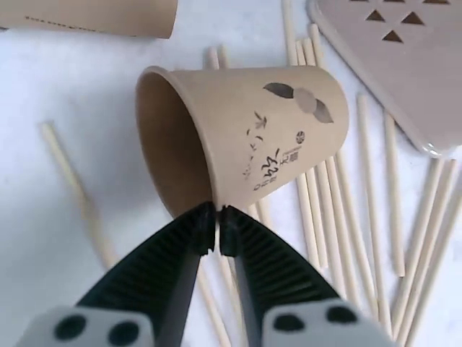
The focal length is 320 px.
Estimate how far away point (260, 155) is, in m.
0.140
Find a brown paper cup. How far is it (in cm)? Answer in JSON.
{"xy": [228, 135], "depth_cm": 12.9}
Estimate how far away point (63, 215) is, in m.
0.172
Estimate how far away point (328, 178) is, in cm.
21.0
